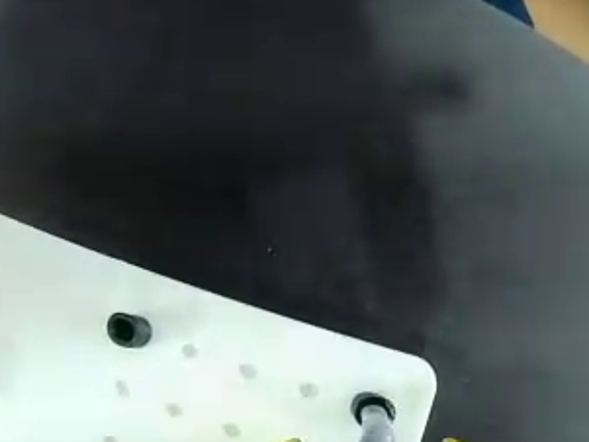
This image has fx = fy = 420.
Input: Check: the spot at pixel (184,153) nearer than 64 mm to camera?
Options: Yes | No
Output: No
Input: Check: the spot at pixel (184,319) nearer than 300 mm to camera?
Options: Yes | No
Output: Yes
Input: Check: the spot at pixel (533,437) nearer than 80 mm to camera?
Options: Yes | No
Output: No
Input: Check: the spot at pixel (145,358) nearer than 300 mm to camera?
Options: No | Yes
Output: Yes
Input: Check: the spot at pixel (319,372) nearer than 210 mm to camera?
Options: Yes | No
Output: Yes
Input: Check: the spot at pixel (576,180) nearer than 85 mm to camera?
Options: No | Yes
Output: No
